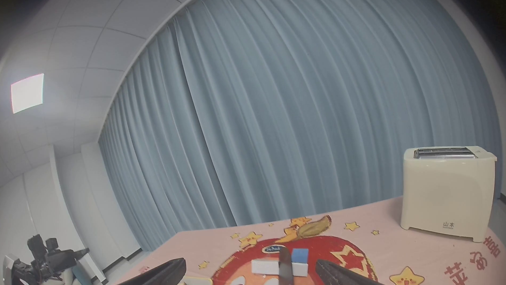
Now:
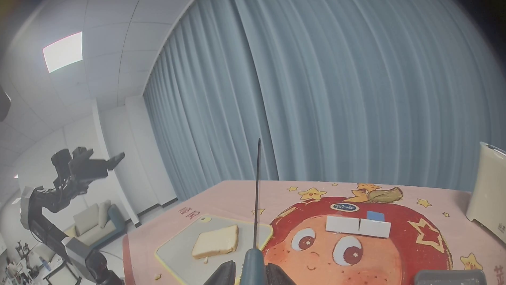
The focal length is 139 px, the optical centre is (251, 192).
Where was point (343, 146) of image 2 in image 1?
[285, 179]
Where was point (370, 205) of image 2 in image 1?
[297, 242]
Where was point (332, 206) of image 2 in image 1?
[263, 250]
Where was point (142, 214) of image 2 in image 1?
[107, 270]
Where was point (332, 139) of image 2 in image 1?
[273, 175]
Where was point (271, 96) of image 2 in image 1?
[215, 143]
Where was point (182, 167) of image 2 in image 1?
[142, 217]
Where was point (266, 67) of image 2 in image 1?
[207, 116]
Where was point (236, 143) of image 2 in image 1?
[190, 189]
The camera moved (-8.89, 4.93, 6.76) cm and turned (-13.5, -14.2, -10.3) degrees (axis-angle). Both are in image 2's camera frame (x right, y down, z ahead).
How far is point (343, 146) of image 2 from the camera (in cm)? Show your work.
Match in image 1: (285, 179)
Lens distortion: too large to triangulate
Depth by eye ≈ 72.8 cm
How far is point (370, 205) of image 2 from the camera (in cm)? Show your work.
Match in image 1: (297, 242)
Lens distortion: too large to triangulate
Depth by eye ≈ 26.3 cm
